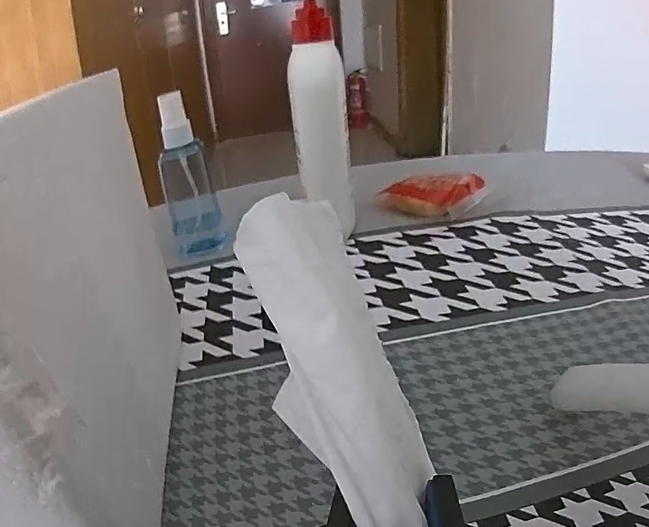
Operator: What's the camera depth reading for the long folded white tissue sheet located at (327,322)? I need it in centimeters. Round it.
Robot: 11 centimeters
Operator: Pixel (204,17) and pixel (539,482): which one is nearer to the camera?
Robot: Pixel (539,482)
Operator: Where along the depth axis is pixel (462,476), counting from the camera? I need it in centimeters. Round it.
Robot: 18 centimeters
